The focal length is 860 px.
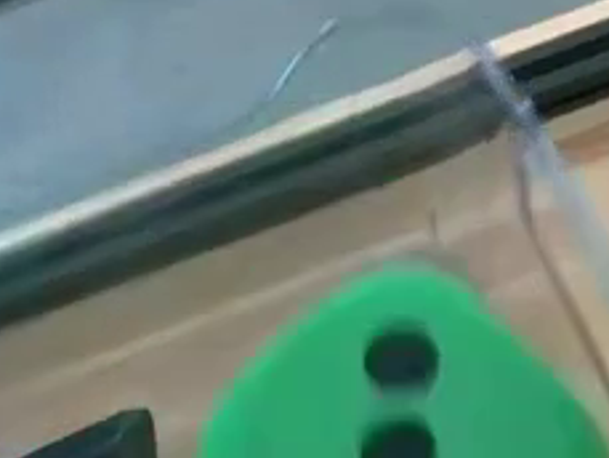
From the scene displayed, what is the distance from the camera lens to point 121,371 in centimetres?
30.2

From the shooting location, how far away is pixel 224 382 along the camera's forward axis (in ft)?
0.960

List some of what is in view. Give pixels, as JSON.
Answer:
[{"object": "clear tray", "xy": [599, 336]}]

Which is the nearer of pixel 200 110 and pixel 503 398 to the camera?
pixel 503 398

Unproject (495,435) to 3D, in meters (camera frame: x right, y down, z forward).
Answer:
(0.040, 0.043, 0.175)

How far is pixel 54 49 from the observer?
1.517m

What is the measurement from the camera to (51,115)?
145.0cm

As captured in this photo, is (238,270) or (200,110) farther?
(200,110)

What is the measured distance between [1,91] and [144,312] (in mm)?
1293

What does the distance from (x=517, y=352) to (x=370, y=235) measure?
128 millimetres

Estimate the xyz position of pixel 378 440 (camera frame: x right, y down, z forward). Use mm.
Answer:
(16, 45, 180)

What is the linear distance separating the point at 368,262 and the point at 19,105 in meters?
1.287

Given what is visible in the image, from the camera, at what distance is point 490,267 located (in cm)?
29.0

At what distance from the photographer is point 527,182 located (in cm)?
30.1

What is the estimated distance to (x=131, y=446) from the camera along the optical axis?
0.324 feet

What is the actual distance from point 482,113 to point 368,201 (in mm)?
51

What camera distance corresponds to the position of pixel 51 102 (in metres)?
1.462
